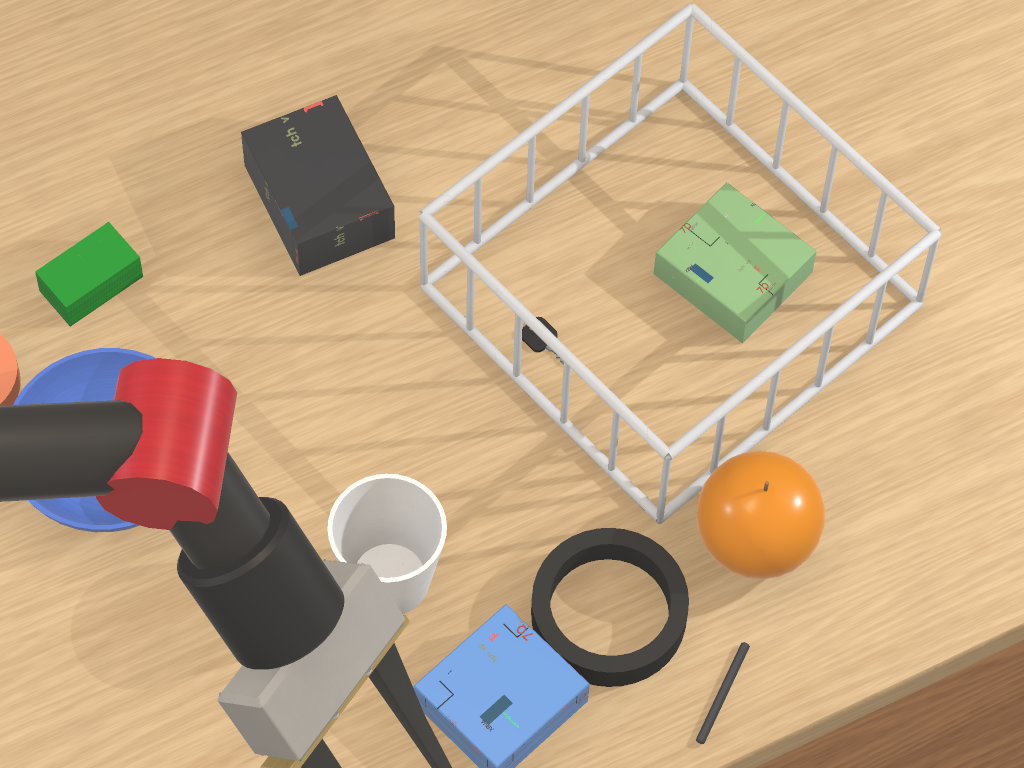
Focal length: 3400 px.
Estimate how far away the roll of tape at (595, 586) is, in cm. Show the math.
Actual size ~ 10.1 cm
Opposite edges: (555, 548), (670, 658)
Apparent size = sqrt((670 - 555)**2 + (658 - 548)**2) = 159 px
Distance = focal length * actual size / apparent size = 3400 * 10.1 / 159 = 216.0 cm
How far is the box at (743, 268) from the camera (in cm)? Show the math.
Actual size ~ 8.3 cm
Opposite edges: (685, 223), (783, 300)
Apparent size = sqrt((783 - 685)**2 + (300 - 223)**2) = 125 px
Distance = focal length * actual size / apparent size = 3400 * 8.3 / 125 = 225.8 cm
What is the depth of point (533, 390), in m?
2.215
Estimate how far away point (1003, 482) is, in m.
2.200
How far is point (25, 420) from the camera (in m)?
1.772
